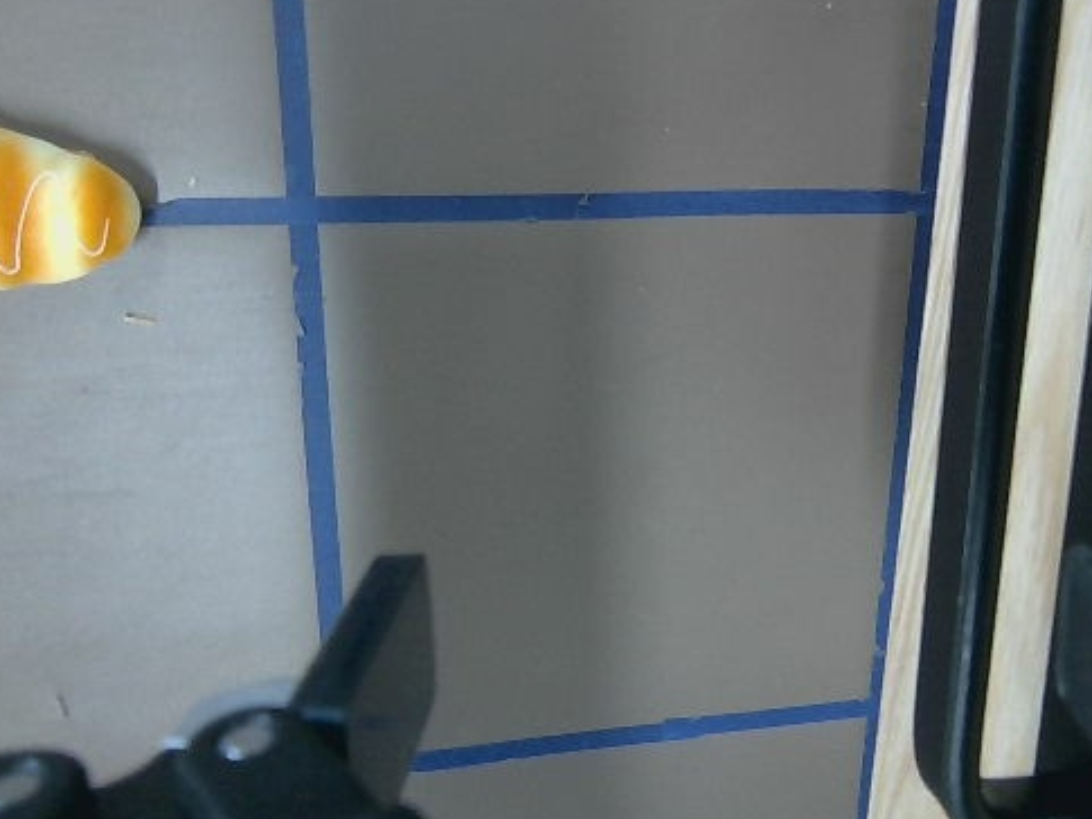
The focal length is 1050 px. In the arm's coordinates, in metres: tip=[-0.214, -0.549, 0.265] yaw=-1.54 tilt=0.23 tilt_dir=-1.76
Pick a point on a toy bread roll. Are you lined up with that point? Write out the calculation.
Toy bread roll: at (28, 212)
Going straight down, the gripper lands at: (565, 262)
Offset right in the image ≈ -0.170 m
Offset up in the image ≈ 0.032 m
Image right, in the arm's axes = (cos(yaw), sin(yaw)) = (cos(-1.54), sin(-1.54)) = (0.031, -1.000)
Image up, in the arm's axes = (-sin(yaw), cos(yaw)) = (1.000, 0.031)
Move = offset right × image right + offset up × image up = -0.170 × (0.031, -1.000) + 0.032 × (1.000, 0.031) = (0.027, 0.171) m
Goal = tip + move = (-0.214, -0.549) + (0.027, 0.171) = (-0.187, -0.378) m
Distance to move = √(0.027² + 0.171²) = 0.173 m
Lined up (within 0.02 m)? 0.173 ≥ 0.02, so no
